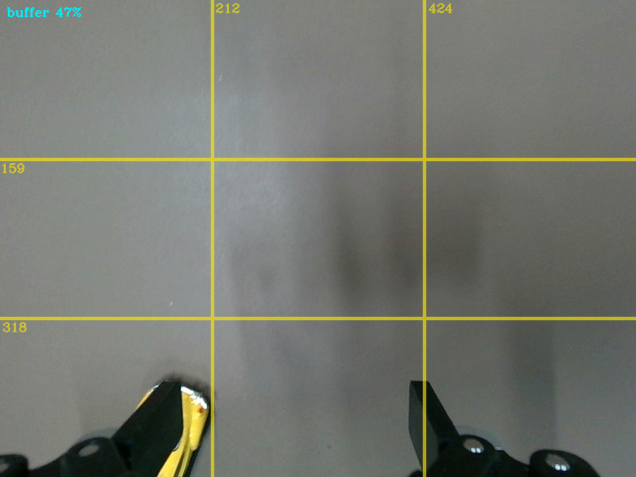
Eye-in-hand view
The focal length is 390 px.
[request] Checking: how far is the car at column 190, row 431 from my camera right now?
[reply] 25.6 centimetres or so.
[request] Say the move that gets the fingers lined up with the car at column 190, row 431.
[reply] The move is 7.7 centimetres to the left and 7.1 centimetres down.
